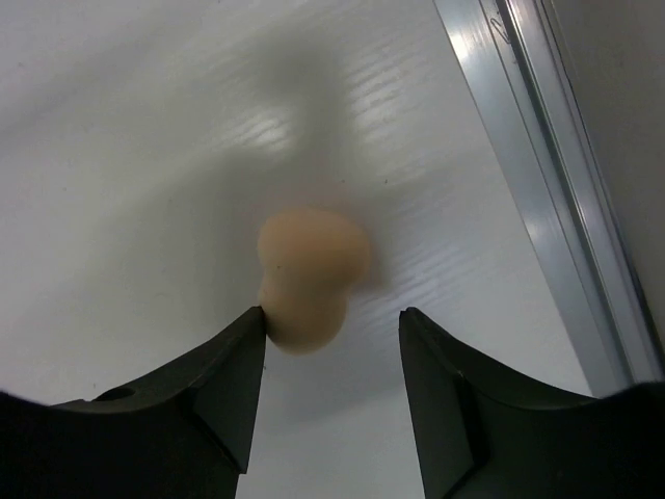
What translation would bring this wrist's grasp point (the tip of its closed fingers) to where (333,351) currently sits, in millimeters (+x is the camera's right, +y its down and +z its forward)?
(0, 21, 31)

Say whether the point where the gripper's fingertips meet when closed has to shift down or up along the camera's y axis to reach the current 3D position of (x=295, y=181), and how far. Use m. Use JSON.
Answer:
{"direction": "up", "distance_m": 0.049}

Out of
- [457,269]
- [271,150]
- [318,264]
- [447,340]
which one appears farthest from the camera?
[457,269]

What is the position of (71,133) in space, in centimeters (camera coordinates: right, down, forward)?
(-9.6, -4.3, 14.4)

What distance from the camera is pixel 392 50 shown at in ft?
0.466

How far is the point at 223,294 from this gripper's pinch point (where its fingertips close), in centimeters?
4.9

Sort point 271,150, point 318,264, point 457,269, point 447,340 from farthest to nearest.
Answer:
point 457,269, point 271,150, point 318,264, point 447,340

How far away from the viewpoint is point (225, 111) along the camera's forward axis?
14.5cm

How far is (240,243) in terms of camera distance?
161 mm

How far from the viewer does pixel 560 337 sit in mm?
186

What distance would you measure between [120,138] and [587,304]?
0.700ft

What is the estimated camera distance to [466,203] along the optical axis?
0.162 metres

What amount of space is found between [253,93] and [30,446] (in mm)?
129

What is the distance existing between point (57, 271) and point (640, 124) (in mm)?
235

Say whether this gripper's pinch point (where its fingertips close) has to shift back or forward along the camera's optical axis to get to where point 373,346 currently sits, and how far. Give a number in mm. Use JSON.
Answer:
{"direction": "forward", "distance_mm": 31}

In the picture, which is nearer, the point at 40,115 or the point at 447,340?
the point at 447,340

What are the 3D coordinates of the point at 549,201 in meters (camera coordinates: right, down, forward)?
(0.090, -0.023, 0.175)

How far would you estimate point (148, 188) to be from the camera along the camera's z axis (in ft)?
0.498

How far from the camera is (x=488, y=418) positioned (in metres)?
0.061

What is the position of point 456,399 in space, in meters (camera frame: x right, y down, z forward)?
(0.022, 0.027, 0.077)

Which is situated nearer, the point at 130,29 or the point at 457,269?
the point at 130,29

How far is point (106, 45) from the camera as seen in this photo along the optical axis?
136 millimetres

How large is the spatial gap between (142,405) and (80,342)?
0.136m

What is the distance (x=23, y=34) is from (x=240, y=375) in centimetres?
13.3

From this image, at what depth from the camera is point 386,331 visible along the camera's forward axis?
0.585 ft

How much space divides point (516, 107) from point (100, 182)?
0.162m
